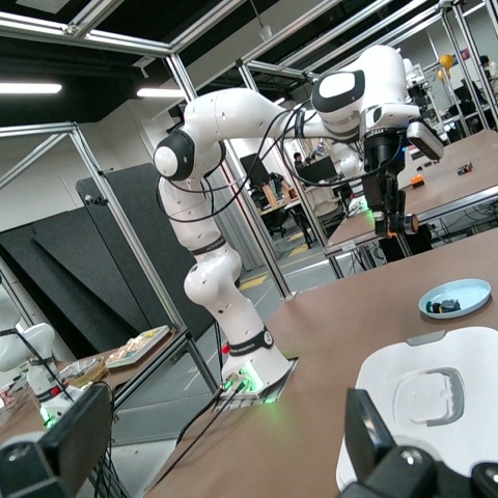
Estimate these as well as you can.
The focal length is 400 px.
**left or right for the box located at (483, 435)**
right

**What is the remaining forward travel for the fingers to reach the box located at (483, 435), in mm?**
256

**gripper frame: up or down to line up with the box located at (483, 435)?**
down

